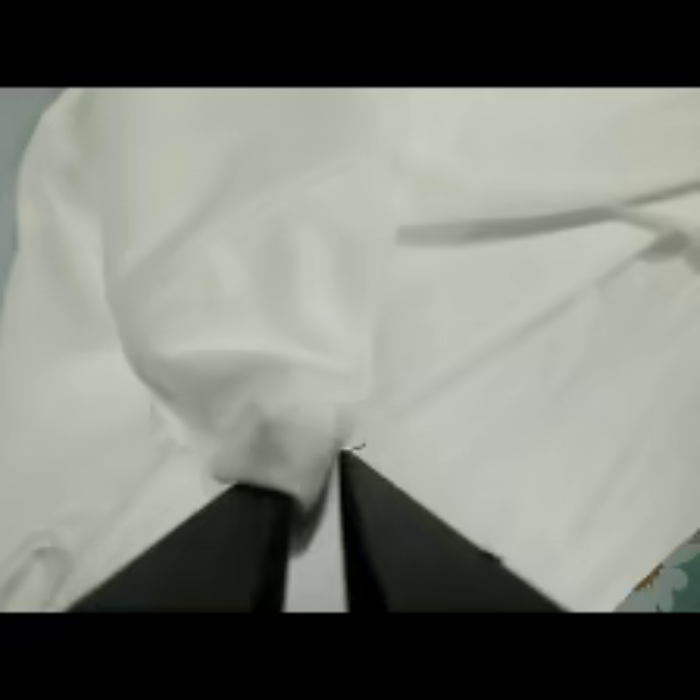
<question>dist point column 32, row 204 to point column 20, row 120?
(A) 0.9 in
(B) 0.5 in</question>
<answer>A</answer>
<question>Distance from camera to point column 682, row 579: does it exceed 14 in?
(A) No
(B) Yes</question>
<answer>B</answer>
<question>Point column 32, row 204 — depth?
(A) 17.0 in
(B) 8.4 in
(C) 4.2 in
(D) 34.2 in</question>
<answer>B</answer>
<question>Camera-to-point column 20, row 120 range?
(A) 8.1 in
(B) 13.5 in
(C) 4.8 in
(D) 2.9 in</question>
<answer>A</answer>
